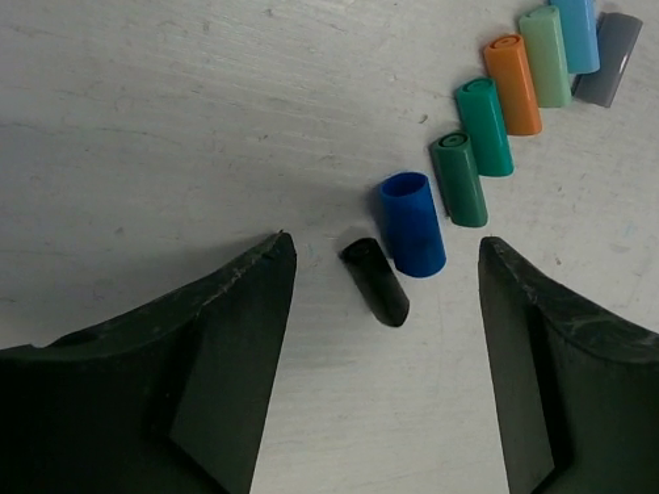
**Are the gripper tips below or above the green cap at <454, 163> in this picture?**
The gripper tips appear below the green cap at <454, 163> in the picture.

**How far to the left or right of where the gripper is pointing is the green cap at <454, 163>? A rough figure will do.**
It's 2 centimeters to the right.

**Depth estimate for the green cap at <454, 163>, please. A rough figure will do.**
Estimated at 16 centimeters.

